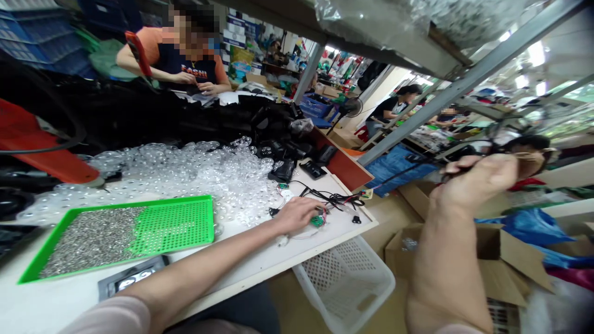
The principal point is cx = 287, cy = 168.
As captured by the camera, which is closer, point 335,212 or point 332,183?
point 335,212

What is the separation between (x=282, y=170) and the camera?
0.535m

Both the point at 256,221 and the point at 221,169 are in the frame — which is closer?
the point at 256,221

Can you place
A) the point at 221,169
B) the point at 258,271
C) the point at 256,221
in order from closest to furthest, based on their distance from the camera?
the point at 258,271 < the point at 256,221 < the point at 221,169

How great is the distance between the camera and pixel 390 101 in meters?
2.429

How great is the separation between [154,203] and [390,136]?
2.429 feet

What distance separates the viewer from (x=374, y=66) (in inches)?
87.96

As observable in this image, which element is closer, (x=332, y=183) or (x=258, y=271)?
(x=258, y=271)

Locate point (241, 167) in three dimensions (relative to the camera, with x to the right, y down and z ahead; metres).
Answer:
(-0.149, -0.005, 0.474)

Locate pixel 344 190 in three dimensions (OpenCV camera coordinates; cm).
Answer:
(22.6, 11.3, 59.4)

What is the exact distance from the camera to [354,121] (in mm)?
3273

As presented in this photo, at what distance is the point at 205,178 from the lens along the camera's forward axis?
0.422m

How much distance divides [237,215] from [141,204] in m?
0.239

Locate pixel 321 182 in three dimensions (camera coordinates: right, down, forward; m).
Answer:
(0.133, 0.073, 0.605)

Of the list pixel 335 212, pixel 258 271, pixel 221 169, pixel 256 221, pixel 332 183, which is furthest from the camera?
pixel 332 183

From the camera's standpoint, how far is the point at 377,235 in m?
1.488

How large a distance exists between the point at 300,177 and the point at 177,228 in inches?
16.50

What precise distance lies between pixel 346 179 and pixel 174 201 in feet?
1.977

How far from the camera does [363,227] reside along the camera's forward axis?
484mm

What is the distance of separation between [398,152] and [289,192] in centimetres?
178.7

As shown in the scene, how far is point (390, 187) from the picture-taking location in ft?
5.536

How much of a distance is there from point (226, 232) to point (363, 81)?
312.1 centimetres

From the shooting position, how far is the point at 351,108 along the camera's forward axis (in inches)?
70.42
